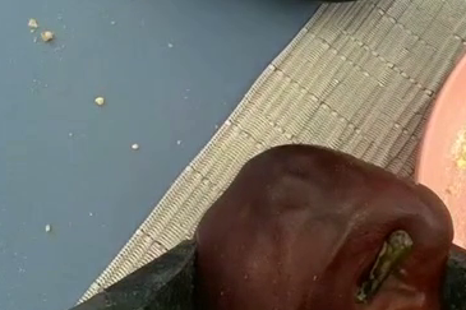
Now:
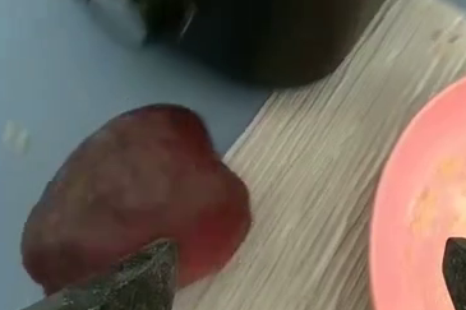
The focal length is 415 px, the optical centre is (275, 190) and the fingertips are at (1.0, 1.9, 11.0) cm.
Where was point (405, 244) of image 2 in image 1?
[448, 180]
